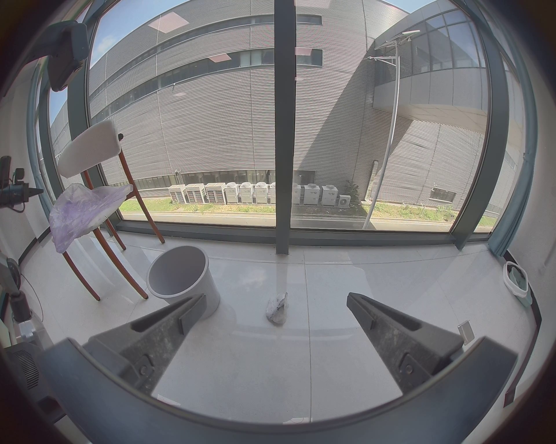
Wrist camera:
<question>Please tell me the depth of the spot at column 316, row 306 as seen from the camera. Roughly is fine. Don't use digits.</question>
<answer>fifty-four centimetres</answer>
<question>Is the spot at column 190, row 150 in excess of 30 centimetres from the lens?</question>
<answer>yep</answer>
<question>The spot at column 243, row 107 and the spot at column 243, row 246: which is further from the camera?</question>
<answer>the spot at column 243, row 246</answer>
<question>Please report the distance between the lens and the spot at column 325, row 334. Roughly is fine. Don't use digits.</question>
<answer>forty-four centimetres</answer>
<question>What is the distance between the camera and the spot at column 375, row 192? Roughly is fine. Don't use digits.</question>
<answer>seventy-one centimetres</answer>
